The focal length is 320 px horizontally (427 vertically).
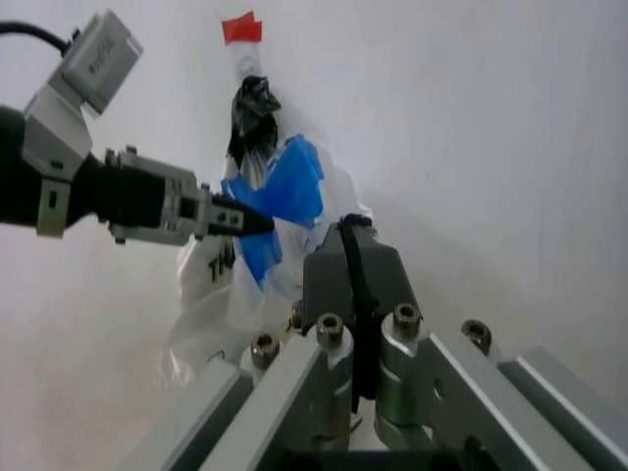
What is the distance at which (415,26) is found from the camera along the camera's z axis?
16.84 inches

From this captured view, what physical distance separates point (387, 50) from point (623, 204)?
0.347 metres

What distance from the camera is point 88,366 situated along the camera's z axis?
1.948 ft

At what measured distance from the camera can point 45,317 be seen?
1.954 ft

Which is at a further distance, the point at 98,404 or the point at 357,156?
the point at 98,404

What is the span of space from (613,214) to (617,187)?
0.026m

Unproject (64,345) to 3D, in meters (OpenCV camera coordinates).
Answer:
(-0.465, 0.151, 0.597)

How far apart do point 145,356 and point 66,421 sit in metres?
0.221

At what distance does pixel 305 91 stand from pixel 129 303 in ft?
1.344

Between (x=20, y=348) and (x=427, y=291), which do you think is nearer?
(x=427, y=291)

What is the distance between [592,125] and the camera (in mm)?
410

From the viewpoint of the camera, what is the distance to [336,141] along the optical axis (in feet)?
1.526

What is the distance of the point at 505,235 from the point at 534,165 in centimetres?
7.9

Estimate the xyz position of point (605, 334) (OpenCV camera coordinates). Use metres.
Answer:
(0.411, 0.099, 0.440)

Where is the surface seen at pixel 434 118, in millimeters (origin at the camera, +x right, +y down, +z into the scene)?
(171, -125, 439)

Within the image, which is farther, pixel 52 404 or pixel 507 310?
pixel 52 404

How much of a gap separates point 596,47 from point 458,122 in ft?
0.565

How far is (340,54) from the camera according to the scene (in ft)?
1.470

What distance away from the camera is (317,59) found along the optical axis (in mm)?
454

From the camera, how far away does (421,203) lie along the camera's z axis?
1.498 ft

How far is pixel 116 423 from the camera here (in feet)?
1.969
